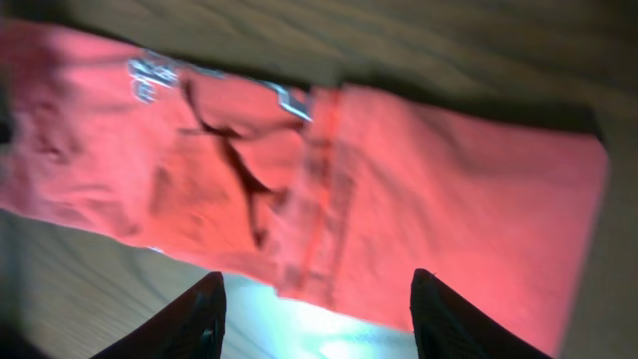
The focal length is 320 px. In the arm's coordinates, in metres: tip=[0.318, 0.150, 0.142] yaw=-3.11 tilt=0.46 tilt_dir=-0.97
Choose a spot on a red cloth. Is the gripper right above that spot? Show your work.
Red cloth: at (371, 193)
Where the gripper would land: (366, 222)
Offset right in the picture: about 0.003 m
Offset up in the picture: about 0.020 m
Picture right, in the arm's axes = (cos(yaw), sin(yaw)) = (cos(-3.11), sin(-3.11)) = (-1.000, -0.032)
Picture up, in the arm's axes = (-sin(yaw), cos(yaw)) = (0.032, -1.000)
Move = offset right * picture right + offset up * picture up = 0.003 * (-1.000, -0.032) + 0.020 * (0.032, -1.000) = (-0.002, -0.020) m
New position = tip + move = (0.318, 0.150) + (-0.002, -0.020) = (0.316, 0.130) m
Distance to move = sqrt((-0.002)^2 + (-0.020)^2) = 0.02010 m
Lined up (within 0.02 m)? 0.02010 >= 0.02, so no
